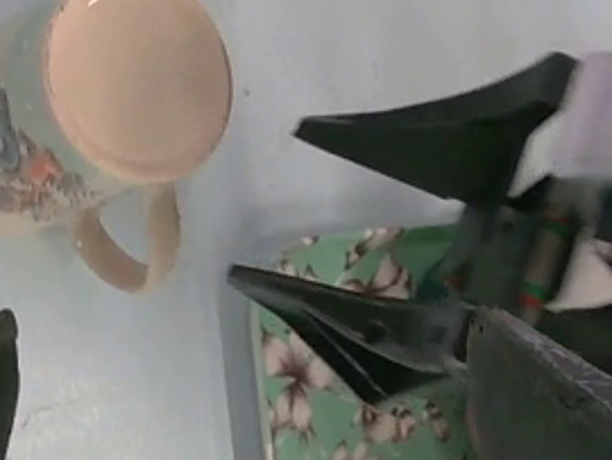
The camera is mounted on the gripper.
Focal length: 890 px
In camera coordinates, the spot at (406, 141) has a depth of 13.9 in.
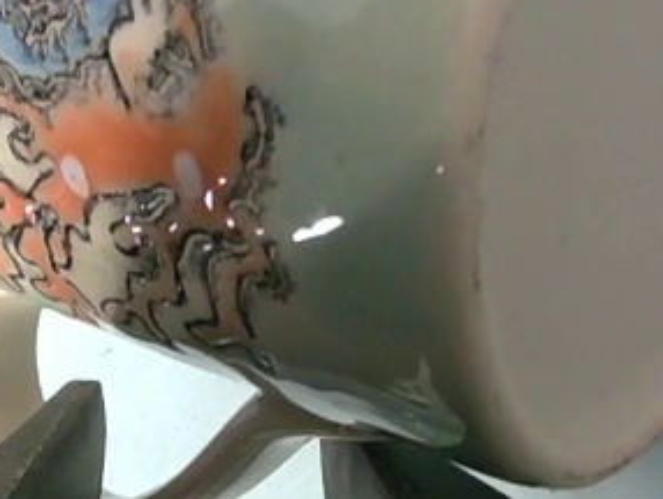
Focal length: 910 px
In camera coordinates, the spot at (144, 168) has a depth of 3.1 in.
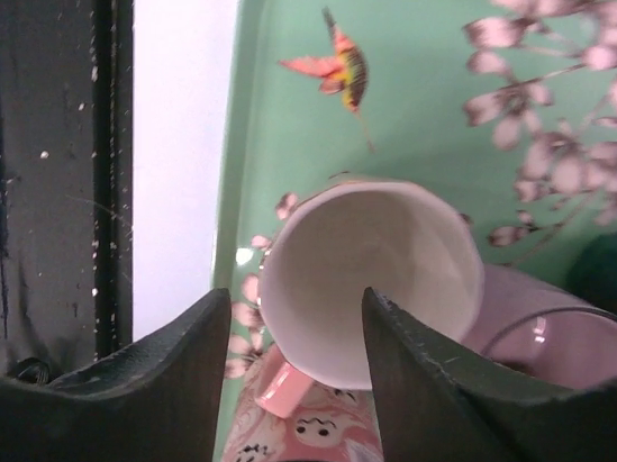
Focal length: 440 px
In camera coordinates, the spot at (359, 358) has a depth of 7.3 in.
